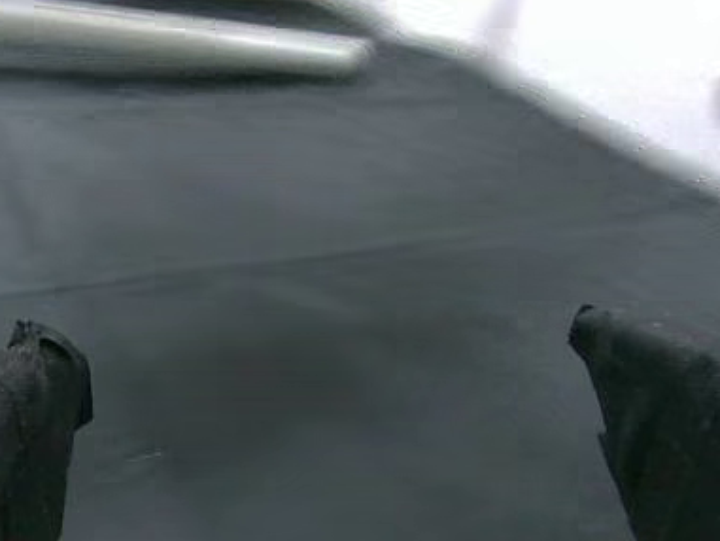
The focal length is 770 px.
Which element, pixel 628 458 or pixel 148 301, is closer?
pixel 628 458

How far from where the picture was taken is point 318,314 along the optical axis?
360 millimetres

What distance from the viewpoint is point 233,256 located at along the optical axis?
1.292 feet

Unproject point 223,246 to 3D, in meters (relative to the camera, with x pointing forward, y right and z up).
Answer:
(0.400, -0.072, 0.012)

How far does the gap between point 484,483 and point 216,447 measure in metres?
0.10

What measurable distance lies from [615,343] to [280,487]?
0.19 metres

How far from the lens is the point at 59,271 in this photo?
1.154ft

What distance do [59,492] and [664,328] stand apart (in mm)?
74

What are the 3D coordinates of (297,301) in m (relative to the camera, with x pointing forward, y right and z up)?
(0.367, -0.030, -0.015)

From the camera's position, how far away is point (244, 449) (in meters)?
0.28

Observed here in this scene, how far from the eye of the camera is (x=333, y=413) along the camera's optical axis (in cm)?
30.2

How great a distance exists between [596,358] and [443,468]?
19.1 centimetres

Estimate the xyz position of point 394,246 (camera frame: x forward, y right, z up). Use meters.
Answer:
(0.437, 0.018, 0.013)

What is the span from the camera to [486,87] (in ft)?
2.59

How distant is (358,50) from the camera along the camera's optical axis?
28.48 inches

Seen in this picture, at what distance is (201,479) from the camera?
0.26 m

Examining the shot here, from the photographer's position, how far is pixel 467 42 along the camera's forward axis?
82.8 cm

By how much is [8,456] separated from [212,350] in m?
0.25

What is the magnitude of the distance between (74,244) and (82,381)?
0.30 meters
